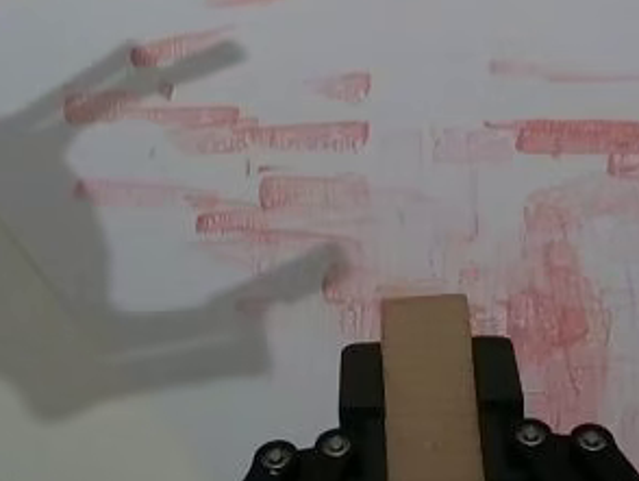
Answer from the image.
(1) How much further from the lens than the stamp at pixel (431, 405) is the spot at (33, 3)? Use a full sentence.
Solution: From the viewpoint, the spot at (33, 3) is farther than the stamp at pixel (431, 405) by approximately 5.7 inches.
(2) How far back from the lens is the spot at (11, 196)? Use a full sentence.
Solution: Relative to the camera, the spot at (11, 196) sits at a depth of 10.1 inches.
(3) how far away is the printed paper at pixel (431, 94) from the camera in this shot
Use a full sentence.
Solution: The printed paper at pixel (431, 94) sits 10.2 inches from the camera.
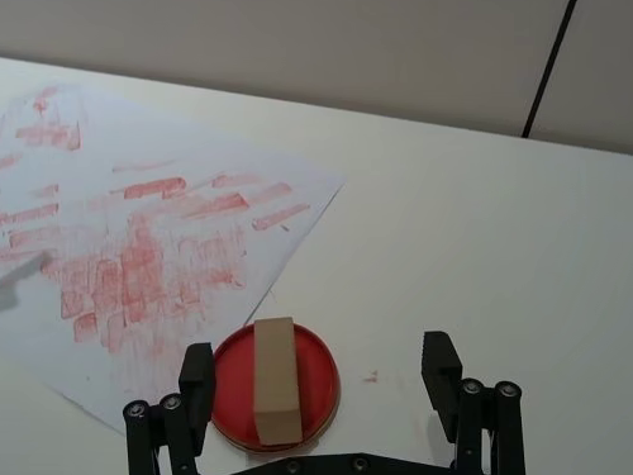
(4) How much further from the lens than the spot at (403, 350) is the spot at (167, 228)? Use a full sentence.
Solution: From the viewpoint, the spot at (167, 228) is farther than the spot at (403, 350) by approximately 2.2 inches.
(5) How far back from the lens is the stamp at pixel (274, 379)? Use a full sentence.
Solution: Relative to the camera, the stamp at pixel (274, 379) sits at a depth of 8.0 inches.
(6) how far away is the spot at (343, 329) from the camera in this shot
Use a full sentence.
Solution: The spot at (343, 329) sits 10.7 inches from the camera.
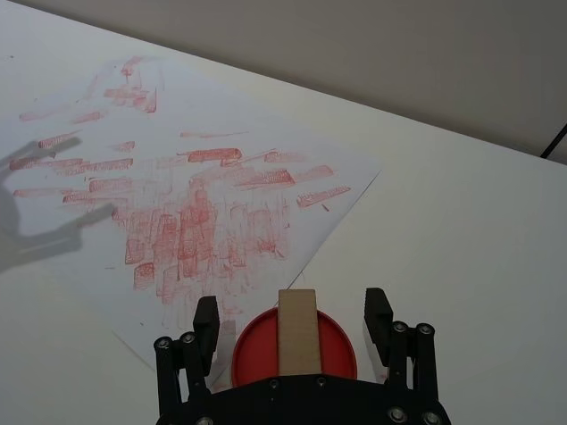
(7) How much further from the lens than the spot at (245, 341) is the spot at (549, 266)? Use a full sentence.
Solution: From the viewpoint, the spot at (549, 266) is farther than the spot at (245, 341) by approximately 1.5 inches.
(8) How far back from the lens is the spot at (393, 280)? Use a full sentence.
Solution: Relative to the camera, the spot at (393, 280) sits at a depth of 8.7 inches.
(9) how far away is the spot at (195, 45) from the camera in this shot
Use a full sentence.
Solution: The spot at (195, 45) sits 14.6 inches from the camera.
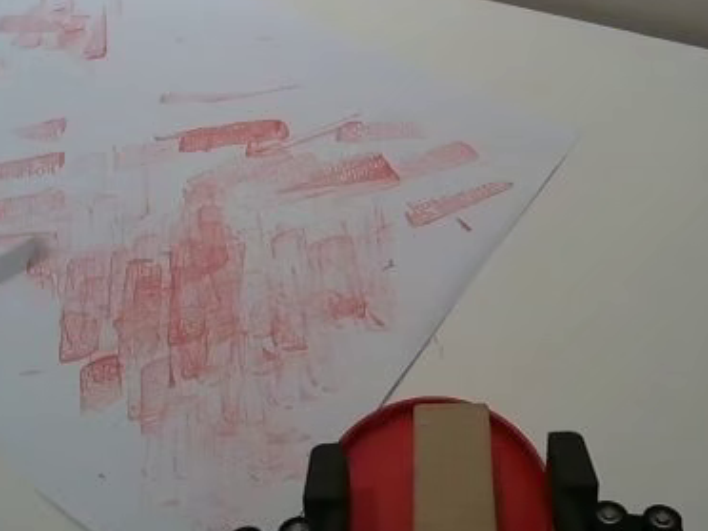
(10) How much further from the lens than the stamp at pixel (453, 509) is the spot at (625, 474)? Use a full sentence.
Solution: From the viewpoint, the spot at (625, 474) is farther than the stamp at pixel (453, 509) by approximately 1.6 inches.
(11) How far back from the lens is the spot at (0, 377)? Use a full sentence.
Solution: Relative to the camera, the spot at (0, 377) sits at a depth of 9.5 inches.
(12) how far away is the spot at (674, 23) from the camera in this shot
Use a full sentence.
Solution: The spot at (674, 23) sits 12.3 inches from the camera.
